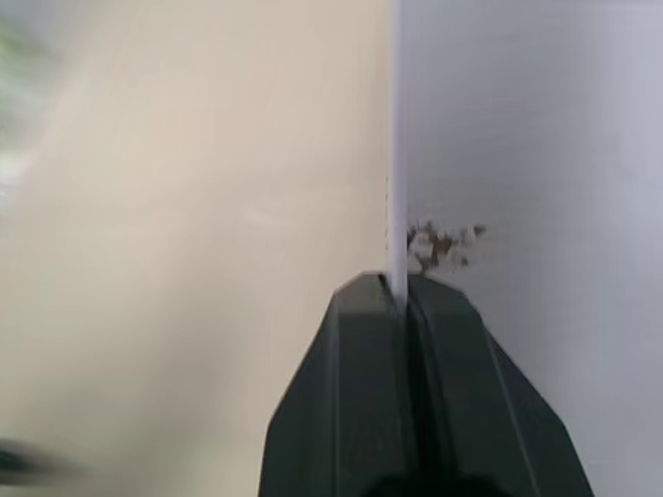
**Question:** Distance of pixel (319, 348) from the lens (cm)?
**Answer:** 7.4 cm

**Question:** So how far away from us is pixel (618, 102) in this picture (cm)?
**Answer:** 12.4 cm

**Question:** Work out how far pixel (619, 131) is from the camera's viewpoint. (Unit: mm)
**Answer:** 122 mm

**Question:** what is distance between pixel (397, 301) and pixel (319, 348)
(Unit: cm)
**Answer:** 1.4 cm

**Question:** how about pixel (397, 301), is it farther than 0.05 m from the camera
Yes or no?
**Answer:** Yes

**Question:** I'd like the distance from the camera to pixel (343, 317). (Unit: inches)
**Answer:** 3.0 in

